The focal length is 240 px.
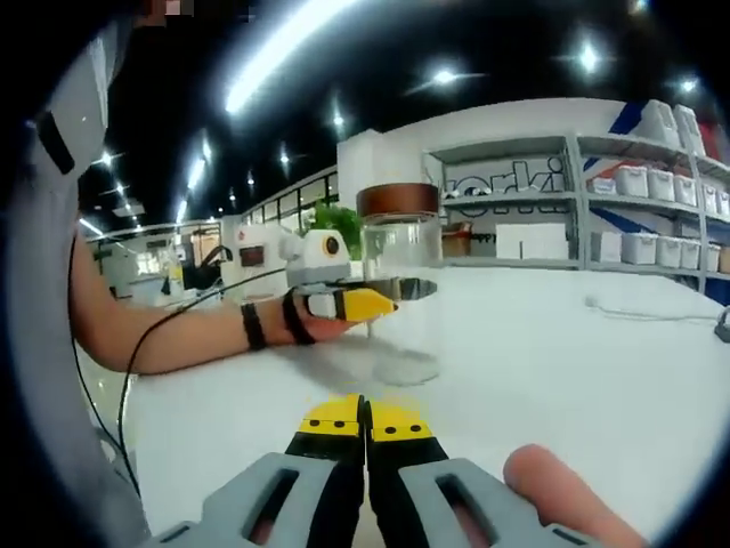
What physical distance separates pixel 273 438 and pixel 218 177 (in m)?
5.296

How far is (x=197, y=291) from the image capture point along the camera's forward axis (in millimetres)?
870

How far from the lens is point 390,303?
0.658 feet

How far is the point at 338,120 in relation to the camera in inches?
113.08

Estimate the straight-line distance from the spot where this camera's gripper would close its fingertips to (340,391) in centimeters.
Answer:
9.7

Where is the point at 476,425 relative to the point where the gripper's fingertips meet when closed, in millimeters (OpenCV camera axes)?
(60, 47, 10)

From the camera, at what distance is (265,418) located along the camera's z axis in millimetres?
157

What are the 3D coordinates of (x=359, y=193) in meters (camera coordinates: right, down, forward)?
(-0.013, -0.076, 0.202)

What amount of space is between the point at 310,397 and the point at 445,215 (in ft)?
9.195

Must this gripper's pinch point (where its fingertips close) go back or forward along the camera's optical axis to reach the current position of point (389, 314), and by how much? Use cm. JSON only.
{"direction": "forward", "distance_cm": 7.8}

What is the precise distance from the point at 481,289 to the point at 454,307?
189 millimetres

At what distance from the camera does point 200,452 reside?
0.335 ft

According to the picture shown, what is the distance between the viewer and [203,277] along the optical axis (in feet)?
3.397

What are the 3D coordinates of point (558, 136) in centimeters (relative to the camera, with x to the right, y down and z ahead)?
(155.7, -122.2, 132.5)

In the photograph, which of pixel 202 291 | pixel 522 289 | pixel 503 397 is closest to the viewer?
pixel 503 397

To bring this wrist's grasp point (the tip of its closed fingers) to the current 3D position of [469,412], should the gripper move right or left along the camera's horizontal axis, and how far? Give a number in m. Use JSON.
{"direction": "right", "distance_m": 0.061}

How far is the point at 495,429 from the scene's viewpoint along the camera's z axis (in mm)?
128

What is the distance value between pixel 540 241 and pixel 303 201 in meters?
4.857

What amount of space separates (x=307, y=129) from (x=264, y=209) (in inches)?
149.34

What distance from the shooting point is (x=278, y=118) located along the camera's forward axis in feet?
8.489

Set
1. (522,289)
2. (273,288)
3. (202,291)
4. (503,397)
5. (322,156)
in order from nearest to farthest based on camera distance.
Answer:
(503,397) < (522,289) < (273,288) < (202,291) < (322,156)

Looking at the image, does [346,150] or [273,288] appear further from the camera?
[346,150]

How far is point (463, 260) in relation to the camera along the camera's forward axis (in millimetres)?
2129

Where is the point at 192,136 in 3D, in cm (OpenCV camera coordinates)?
(-258.2, -204.1, 222.3)

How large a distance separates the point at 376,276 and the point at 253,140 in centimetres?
406.0

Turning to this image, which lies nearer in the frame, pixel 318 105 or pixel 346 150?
pixel 318 105

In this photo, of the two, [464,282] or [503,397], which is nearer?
[503,397]
